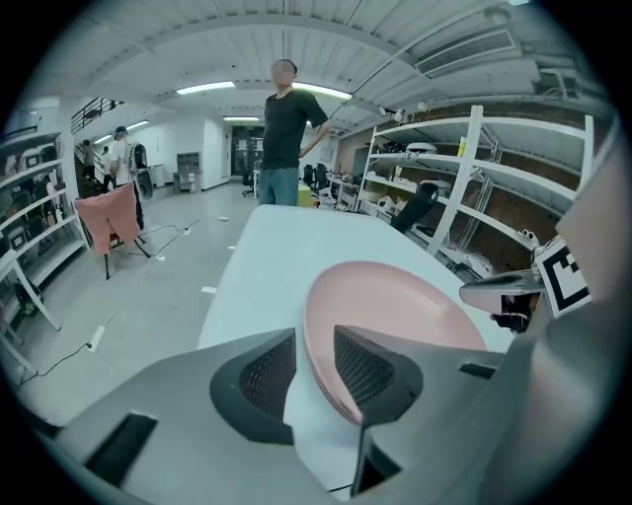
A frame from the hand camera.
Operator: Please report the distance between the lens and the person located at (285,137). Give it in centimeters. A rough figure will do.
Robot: 93
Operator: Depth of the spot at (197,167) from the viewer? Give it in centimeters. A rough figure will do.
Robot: 367
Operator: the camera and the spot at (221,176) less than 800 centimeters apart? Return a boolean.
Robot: true
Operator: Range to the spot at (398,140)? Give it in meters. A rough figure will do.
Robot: 2.16
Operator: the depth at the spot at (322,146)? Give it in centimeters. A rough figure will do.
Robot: 545
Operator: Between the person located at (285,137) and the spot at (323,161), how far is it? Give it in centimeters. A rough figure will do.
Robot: 573
